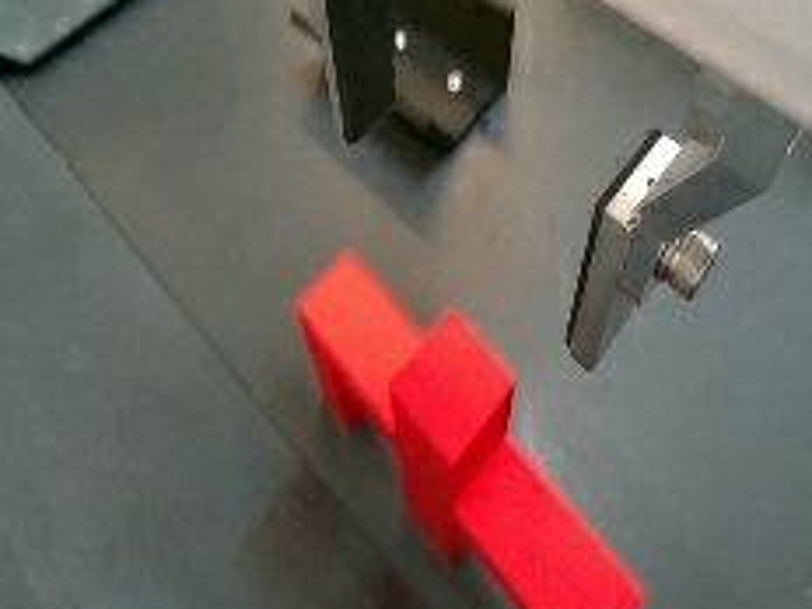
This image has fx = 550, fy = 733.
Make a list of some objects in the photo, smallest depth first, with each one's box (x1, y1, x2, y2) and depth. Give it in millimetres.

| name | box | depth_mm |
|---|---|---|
| red plastic block | [392, 312, 514, 560] | 177 |
| red plastic block | [294, 252, 424, 438] | 225 |

